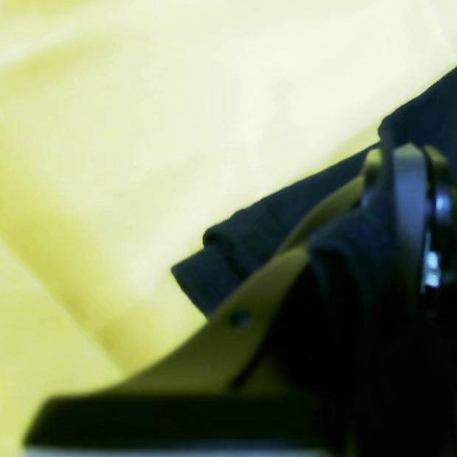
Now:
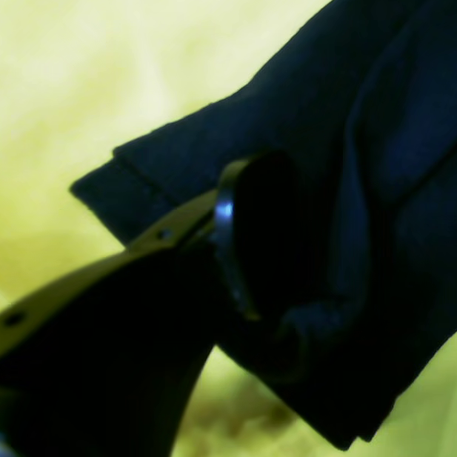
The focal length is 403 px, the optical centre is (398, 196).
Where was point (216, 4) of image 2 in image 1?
[309, 158]
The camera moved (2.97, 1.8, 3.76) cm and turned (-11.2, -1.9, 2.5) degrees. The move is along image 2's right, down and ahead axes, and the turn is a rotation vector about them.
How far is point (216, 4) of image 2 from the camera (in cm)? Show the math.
Same point in image 1: (309, 158)
Lens distortion: small
Without the rotation = (309, 158) rotated by (11.2, 1.9, -2.5) degrees = (317, 80)
Disparity in x = 317 - 216 = 101 px
Pixels from centre = 317 - 398 = -81 px
Depth = (focal length × move right - pixels from centre × move ahead) / disparity = (403 × 2.97 - (-81) × 3.76) / 101 = (1196.91 - (-304.56)) / 101 = 1501.47 / 101 = 14.9 cm
